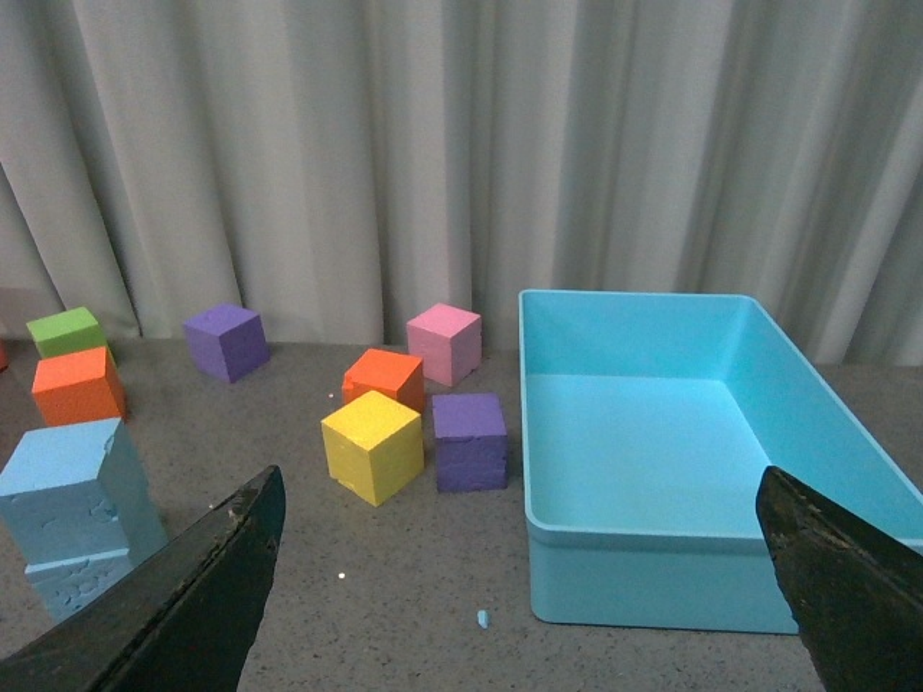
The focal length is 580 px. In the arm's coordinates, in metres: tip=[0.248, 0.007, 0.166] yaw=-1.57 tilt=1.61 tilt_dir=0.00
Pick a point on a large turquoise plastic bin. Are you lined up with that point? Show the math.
Large turquoise plastic bin: pixel (678, 482)
Going straight down, the gripper lands: below the picture
Error right in the picture: about 0.170 m
Error up in the picture: about 0.306 m
Picture right, in the arm's axes = (cos(yaw), sin(yaw)) = (cos(-1.57), sin(-1.57)) = (0.001, -1.000)
Picture up, in the arm's axes = (-sin(yaw), cos(yaw)) = (1.000, 0.001)
Move = error right * picture right + error up * picture up = 0.170 * (0.001, -1.000) + 0.306 * (1.000, 0.001) = (0.306, -0.170) m
New position = tip + move = (0.248, 0.007) + (0.306, -0.170) = (0.554, -0.163) m
Length of the move = sqrt(0.306^2 + (-0.170)^2) = 0.350 m
Lined up (within 0.02 m)? 0.350 >= 0.02, so no
